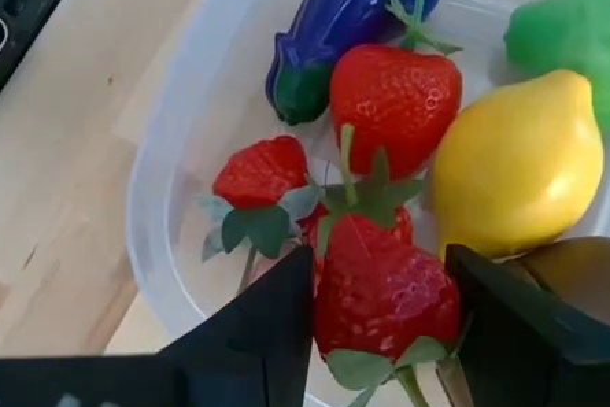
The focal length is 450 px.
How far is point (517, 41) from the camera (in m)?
0.141
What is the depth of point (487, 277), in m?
0.085
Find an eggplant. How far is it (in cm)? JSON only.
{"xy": [355, 15], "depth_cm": 13.3}
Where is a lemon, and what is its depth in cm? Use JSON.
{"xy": [520, 162], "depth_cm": 10.9}
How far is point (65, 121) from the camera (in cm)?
16.9
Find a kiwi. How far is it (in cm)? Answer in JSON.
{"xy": [609, 303], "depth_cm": 9.7}
